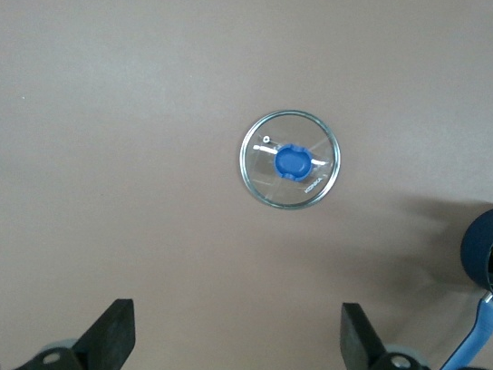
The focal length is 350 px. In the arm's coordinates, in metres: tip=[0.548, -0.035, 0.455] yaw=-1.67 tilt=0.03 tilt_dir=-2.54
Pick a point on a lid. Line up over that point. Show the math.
Lid: pixel (289, 159)
Where the gripper would land: (250, 196)
Offset right in the picture ≈ 0.064 m
Offset up in the picture ≈ 0.067 m
Picture right, in the arm's axes = (cos(yaw), sin(yaw)) = (cos(-1.67), sin(-1.67)) = (-0.099, -0.995)
Picture up, in the arm's axes = (-sin(yaw), cos(yaw)) = (0.995, -0.099)
Move = offset right · picture right + offset up · picture up = 0.064 · (-0.099, -0.995) + 0.067 · (0.995, -0.099) = (0.060, -0.070) m
Goal = tip + move = (0.548, -0.035) + (0.060, -0.070) = (0.608, -0.105) m
Length of the move = √(0.060² + (-0.070)²) = 0.092 m
Lined up to begin with (within 0.02 m)? 0.092 ≥ 0.02, so no
